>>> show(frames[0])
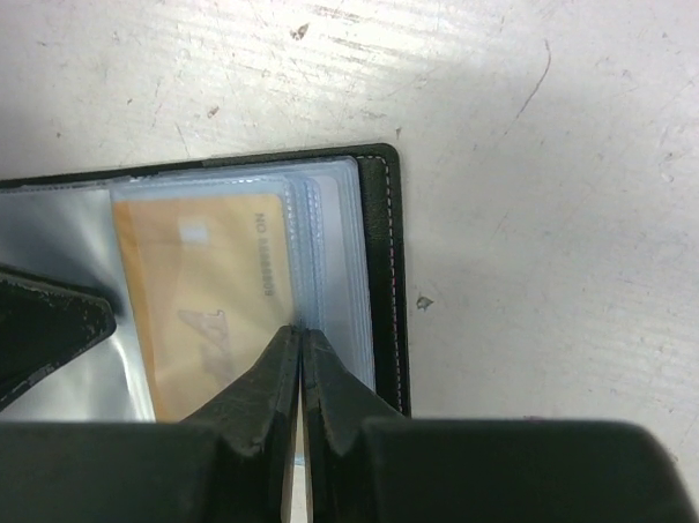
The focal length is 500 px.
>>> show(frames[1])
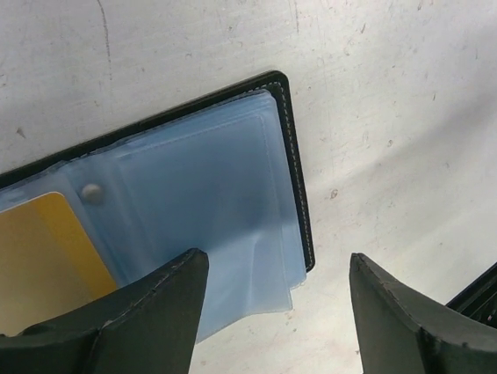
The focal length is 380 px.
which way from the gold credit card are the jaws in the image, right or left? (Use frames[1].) right
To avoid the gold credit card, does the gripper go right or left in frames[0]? right
